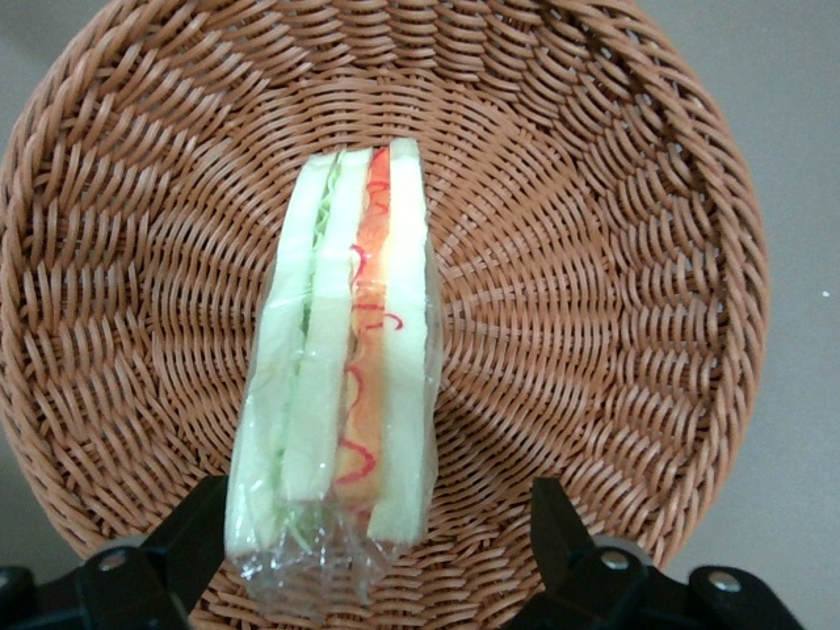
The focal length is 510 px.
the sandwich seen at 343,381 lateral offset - 0.9 cm left
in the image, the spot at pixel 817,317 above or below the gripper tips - Above
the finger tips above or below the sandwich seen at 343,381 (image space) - Below
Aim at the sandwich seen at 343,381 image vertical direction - Up
